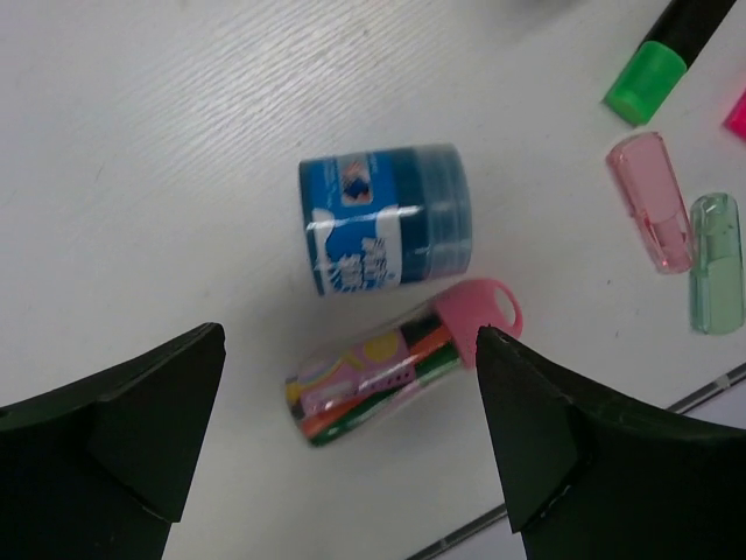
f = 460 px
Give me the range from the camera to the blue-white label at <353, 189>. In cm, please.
19.0 cm
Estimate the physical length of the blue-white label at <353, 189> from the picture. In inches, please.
2.3 in
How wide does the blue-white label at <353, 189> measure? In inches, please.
1.4 in
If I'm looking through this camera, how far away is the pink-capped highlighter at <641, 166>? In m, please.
0.245 m
